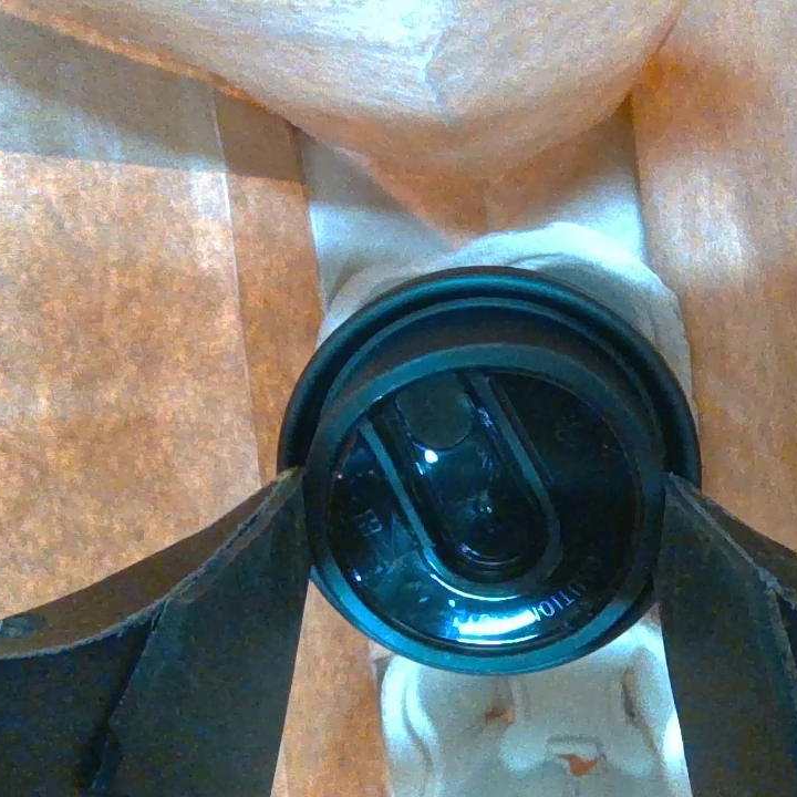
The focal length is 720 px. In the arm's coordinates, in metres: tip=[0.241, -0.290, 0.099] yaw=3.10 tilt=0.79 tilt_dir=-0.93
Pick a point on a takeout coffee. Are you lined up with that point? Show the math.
Takeout coffee: at (489, 499)
Spot straight below the gripper: (488, 496)
Offset right in the picture ~ 0.003 m
Offset up in the picture ~ 0.002 m
Picture right, in the arm's axes = (cos(yaw), sin(yaw)) = (cos(3.10), sin(3.10)) = (-0.999, 0.042)
Picture up, in the arm's axes = (-sin(yaw), cos(yaw)) = (-0.042, -0.999)
Move = offset right * picture right + offset up * picture up = 0.003 * (-0.999, 0.042) + 0.002 * (-0.042, -0.999) = (-0.003, -0.002) m
New position = tip + move = (0.241, -0.290) + (-0.003, -0.002) = (0.238, -0.292) m
Length of the move = sqrt((-0.003)**2 + (-0.002)**2) = 0.004 m
Lined up (within 0.02 m)? 0.004 < 0.02, so yes
